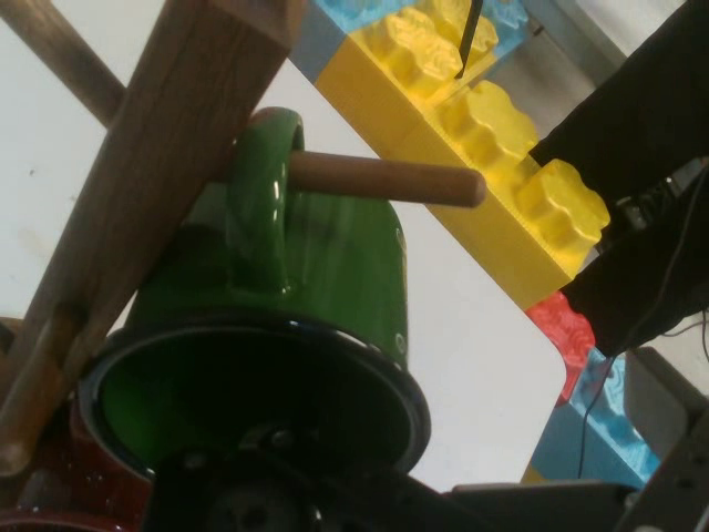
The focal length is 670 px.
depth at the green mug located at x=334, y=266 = 169 millimetres.
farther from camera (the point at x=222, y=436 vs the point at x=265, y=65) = The point at x=222, y=436.
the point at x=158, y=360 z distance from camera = 195 millimetres.
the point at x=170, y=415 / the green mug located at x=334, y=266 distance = 72 millimetres.
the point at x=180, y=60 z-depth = 127 millimetres.
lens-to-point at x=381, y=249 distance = 190 millimetres.
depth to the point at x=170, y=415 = 198 millimetres.
